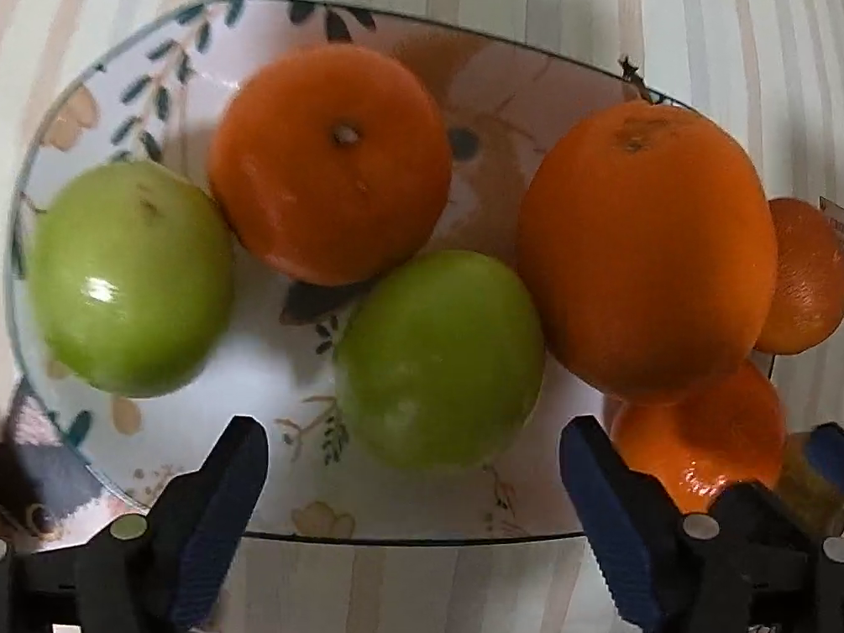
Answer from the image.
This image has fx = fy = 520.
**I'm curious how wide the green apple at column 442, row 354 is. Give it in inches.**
about 2.0 in

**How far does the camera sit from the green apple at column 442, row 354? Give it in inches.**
about 4.5 in

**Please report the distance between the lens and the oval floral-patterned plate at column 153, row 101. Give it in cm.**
about 13.7 cm

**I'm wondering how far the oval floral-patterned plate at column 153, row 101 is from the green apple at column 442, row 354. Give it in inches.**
about 4.5 in

